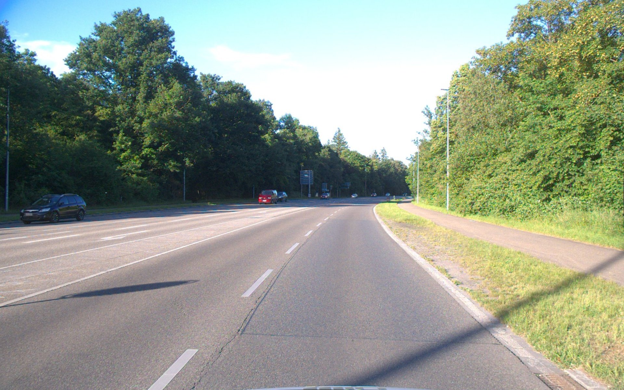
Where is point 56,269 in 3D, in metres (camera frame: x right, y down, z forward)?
(-5.32, 1.50, 10.72)

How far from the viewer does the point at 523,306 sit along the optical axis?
751 centimetres

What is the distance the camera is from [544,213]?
79.2ft

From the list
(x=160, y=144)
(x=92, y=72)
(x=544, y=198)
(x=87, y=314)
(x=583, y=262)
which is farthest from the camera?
(x=160, y=144)

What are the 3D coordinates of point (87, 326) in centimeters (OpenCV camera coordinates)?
(-273, 152, 623)

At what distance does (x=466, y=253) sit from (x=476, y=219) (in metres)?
17.3

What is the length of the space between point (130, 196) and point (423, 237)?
43915 mm

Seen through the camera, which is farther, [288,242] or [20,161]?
[20,161]

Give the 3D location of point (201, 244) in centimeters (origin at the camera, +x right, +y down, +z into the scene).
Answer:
(-357, 155, 1617)

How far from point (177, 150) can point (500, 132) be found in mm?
46932

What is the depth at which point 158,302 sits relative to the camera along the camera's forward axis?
7596mm

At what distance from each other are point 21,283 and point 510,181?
25976mm

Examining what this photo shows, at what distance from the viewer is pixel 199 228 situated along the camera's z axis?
2331cm

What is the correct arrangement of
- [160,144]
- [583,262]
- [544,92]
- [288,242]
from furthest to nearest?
[160,144]
[544,92]
[288,242]
[583,262]

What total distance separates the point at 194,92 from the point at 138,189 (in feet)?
48.8

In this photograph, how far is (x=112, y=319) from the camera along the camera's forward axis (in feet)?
21.6

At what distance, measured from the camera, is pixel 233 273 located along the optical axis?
10.4m

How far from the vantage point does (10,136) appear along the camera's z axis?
38214 mm

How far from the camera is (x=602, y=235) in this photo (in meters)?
17.0

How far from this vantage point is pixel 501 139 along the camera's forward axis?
124 ft

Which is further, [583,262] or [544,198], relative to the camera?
[544,198]

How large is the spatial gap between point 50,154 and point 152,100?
19603 mm
